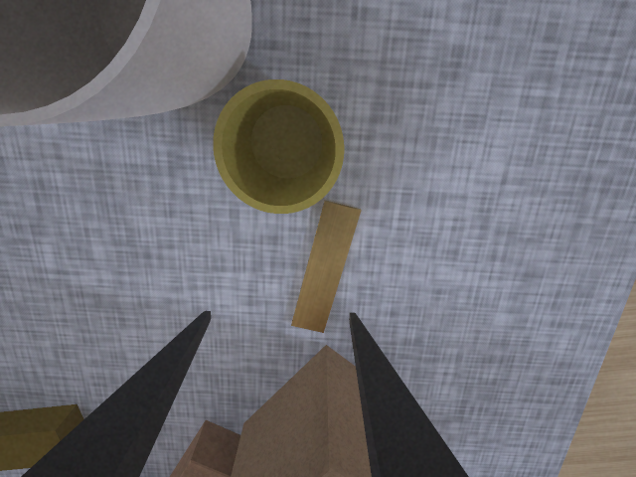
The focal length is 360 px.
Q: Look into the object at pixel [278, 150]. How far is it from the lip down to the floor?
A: ~3.6 cm
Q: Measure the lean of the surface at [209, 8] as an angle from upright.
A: ~1°
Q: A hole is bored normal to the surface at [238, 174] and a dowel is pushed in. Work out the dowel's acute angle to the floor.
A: ~3°
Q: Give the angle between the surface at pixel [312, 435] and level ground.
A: ~90°
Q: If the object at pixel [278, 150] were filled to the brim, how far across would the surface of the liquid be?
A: ~4.6 cm
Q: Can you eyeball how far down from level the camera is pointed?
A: ~70°
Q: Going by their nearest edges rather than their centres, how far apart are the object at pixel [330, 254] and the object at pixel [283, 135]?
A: ~1.5 cm
